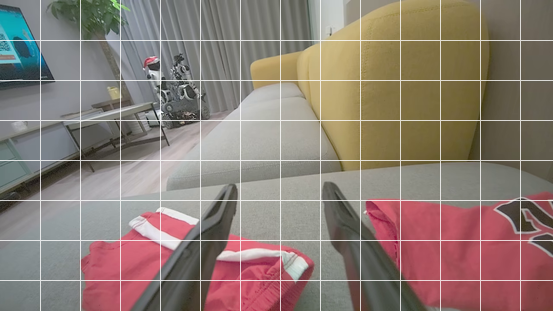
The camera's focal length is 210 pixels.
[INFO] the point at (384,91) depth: 467 mm
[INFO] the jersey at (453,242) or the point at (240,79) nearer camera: the jersey at (453,242)
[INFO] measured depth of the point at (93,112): 2393 mm
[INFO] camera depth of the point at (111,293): 217 mm
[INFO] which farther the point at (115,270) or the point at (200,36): the point at (200,36)
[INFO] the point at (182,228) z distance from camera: 315 mm
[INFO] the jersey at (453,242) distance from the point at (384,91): 369 mm
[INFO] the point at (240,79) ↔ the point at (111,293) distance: 3777 mm
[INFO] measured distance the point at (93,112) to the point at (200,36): 1944 mm
